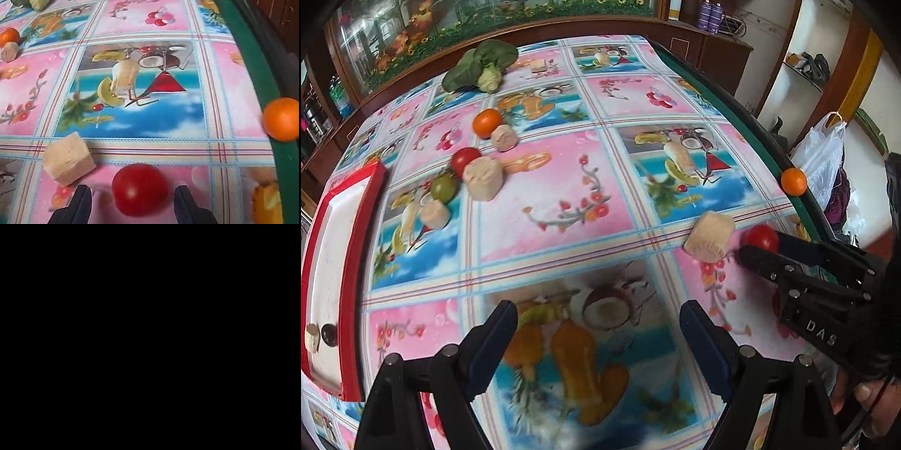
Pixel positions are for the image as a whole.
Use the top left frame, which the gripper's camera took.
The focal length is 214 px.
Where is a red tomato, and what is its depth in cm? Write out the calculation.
Pixel: (139, 194)
Endpoints: (141, 163), (141, 217)
Size in pixels = 217 - 163 = 54 px
Real size ≈ 3.0 cm
Depth = focal length × real size / size in pixels = 214 × 3.0 / 54 = 11.9 cm
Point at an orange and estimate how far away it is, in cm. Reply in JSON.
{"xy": [284, 119], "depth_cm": 11.8}
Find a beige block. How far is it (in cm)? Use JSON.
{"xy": [69, 163], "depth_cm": 12.5}
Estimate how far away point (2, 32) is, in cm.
33.5
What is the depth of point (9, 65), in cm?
24.8
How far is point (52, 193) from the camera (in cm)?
14.2
